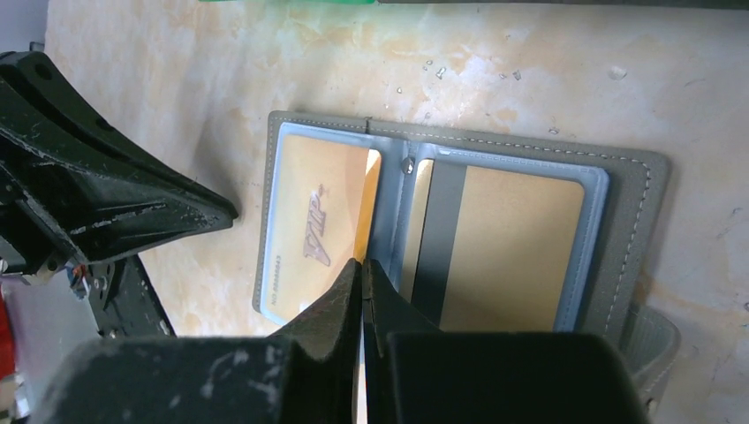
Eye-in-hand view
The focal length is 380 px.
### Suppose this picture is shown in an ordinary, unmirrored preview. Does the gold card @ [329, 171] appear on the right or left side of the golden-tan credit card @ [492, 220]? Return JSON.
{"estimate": "left"}

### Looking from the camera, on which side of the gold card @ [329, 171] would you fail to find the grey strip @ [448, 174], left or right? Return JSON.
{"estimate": "left"}

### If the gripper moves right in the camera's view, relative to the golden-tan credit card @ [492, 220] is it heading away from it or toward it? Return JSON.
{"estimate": "toward it"}

